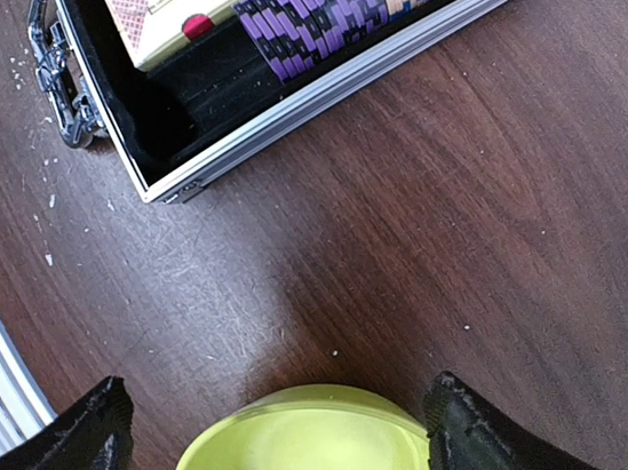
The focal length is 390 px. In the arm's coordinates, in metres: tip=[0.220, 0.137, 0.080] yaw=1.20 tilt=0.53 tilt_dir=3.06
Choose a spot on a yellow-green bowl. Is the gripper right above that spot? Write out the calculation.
Yellow-green bowl: at (318, 427)
Where the gripper would land: (305, 331)
Gap right in the picture ≈ 0.006 m
Gap up in the picture ≈ -0.047 m
Picture right, in the arm's axes = (cos(yaw), sin(yaw)) = (cos(1.20), sin(1.20)) = (0.362, 0.932)
Picture up, in the arm's axes = (-sin(yaw), cos(yaw)) = (-0.932, 0.362)
Move = gap right × picture right + gap up × picture up = 0.006 × (0.362, 0.932) + (-0.047) × (-0.932, 0.362) = (0.046, -0.011) m
Goal = tip + move = (0.220, 0.137) + (0.046, -0.011) = (0.266, 0.126) m
Distance to move = √(0.046² + (-0.011)²) = 0.047 m
Lined up (within 0.02 m)? 0.047 ≥ 0.02, so no
